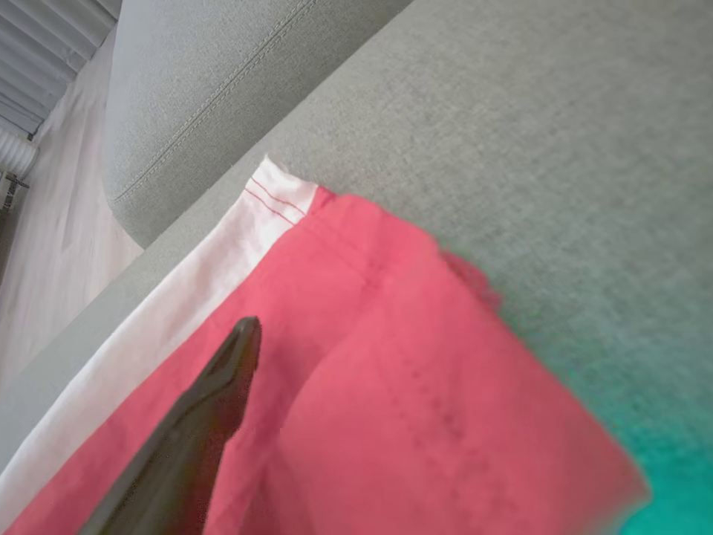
[request] Compute the depth of point (199,134) in camera coordinates.
[reply] Point (199,134) sits about 0.36 meters away.
[request] Compute the depth of point (134,94) in camera coordinates.
[reply] Point (134,94) sits about 0.40 meters away.
[request] Compute the depth of point (58,167) in camera coordinates.
[reply] Point (58,167) sits about 2.05 meters away.
[request] Compute the depth of point (70,211) in camera coordinates.
[reply] Point (70,211) sits about 1.59 meters away.
[request] Compute the depth of point (65,186) in camera coordinates.
[reply] Point (65,186) sits about 1.80 meters away.
[request] Compute the depth of point (111,242) in camera coordinates.
[reply] Point (111,242) sits about 1.19 meters away.
